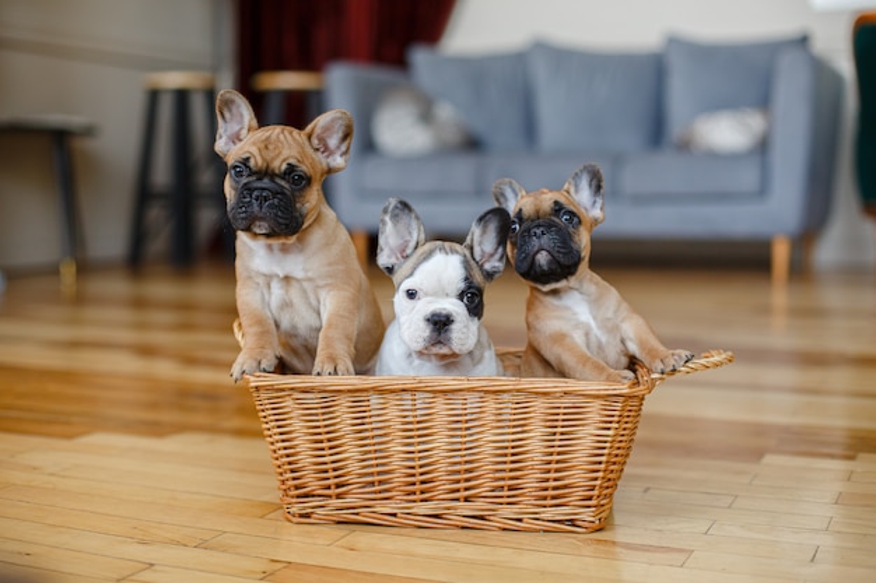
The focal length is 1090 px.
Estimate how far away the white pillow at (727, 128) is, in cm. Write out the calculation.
Opposite edges: (676, 136), (768, 130)
True size ≈ 39.0 cm
Size in pixels = √((768 − 676)² + (136 − 130)²) = 92 px
Depth = focal length × true size / size in pixels = 1090 × 39.0 / 92 = 462.1 cm
